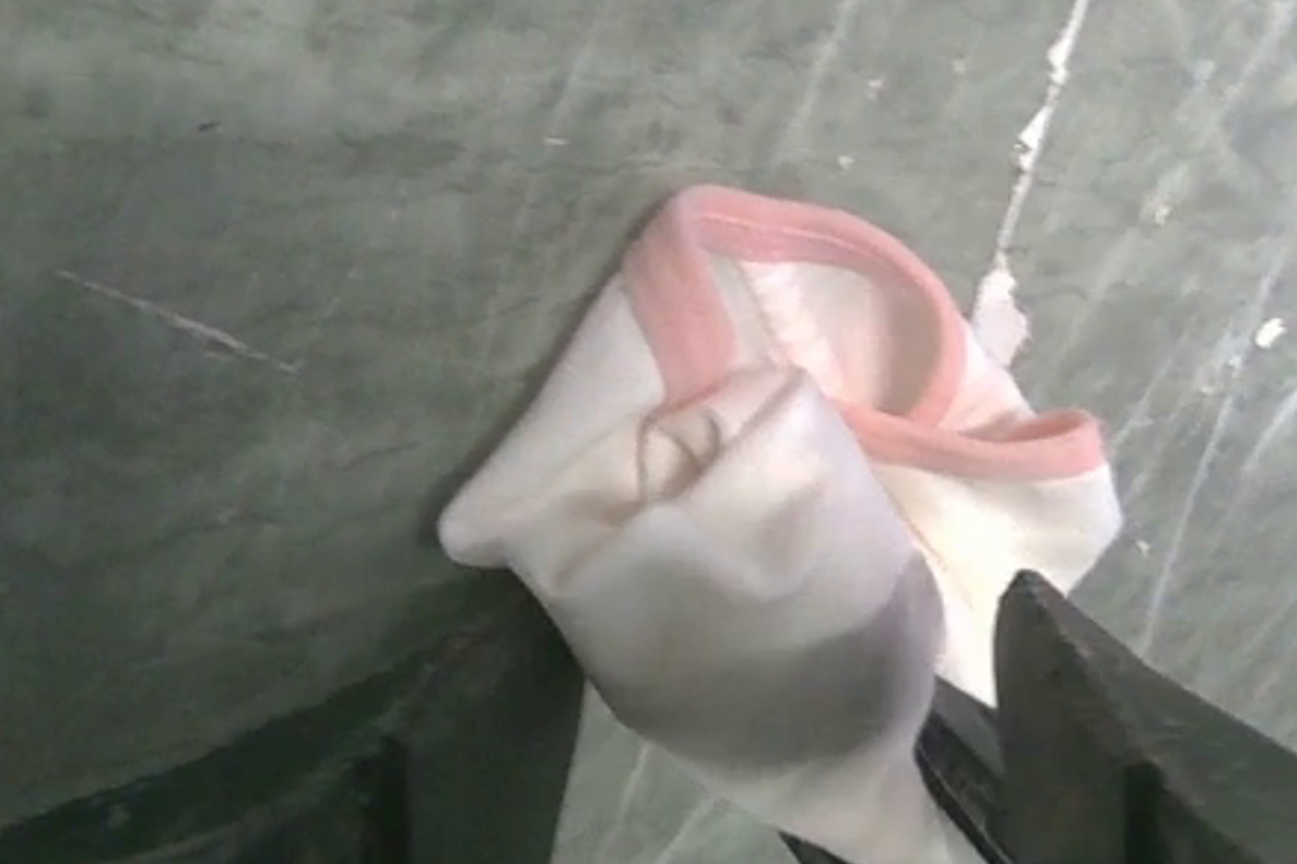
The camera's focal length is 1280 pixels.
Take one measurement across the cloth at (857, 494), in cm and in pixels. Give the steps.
True size ≈ 6.1 cm
Endpoints: (676, 752), (968, 338)
Apparent size = sqrt((968 - 676)^2 + (752 - 338)^2) = 507 px
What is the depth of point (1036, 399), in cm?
19.8
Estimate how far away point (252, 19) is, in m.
0.103
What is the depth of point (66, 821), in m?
0.076
